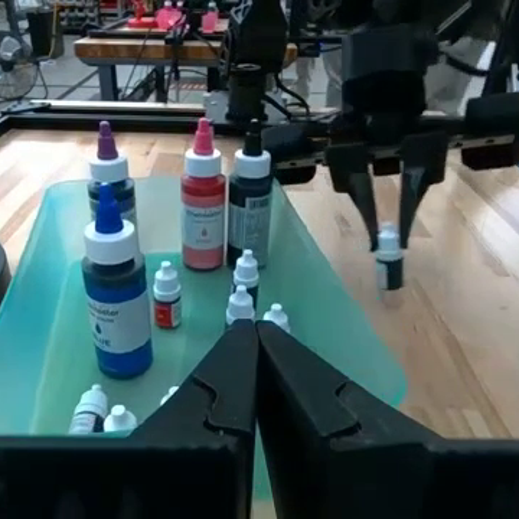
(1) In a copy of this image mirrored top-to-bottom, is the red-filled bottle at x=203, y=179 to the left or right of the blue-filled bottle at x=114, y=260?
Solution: Right
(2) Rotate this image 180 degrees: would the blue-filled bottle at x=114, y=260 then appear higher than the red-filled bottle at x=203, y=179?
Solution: Yes
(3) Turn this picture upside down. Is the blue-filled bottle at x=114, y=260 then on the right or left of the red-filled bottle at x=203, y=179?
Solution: Right
